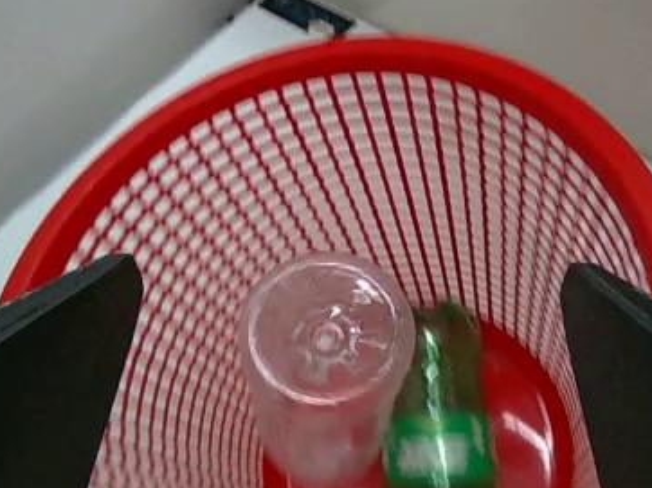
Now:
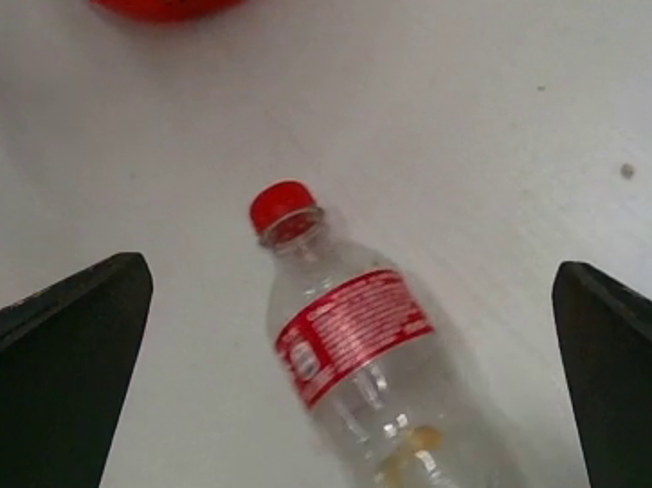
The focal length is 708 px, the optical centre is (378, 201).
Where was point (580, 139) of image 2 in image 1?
out of view
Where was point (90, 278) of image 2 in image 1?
on the gripper
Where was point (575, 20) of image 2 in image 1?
out of view
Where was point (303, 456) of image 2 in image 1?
out of view
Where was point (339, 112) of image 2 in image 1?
out of view
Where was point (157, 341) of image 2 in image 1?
out of view
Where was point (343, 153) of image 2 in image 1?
out of view
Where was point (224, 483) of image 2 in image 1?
out of view
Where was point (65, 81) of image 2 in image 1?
out of view
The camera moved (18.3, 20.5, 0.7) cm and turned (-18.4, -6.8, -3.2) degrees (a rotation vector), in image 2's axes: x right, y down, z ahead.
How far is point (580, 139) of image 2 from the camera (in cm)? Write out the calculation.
Match in image 1: out of view, so can't triangulate
Estimated depth ≈ 31.5 cm
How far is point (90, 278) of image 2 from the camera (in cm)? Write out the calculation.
Match in image 1: it moves with the camera, so can't triangulate
Estimated depth ≈ 12.8 cm
